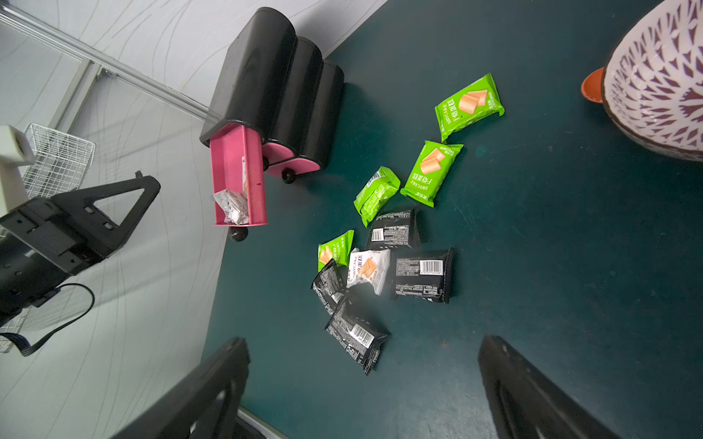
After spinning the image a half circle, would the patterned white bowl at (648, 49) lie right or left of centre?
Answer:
left
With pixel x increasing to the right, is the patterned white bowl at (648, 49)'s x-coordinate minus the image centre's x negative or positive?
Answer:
positive
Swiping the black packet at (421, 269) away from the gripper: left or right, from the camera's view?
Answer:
right
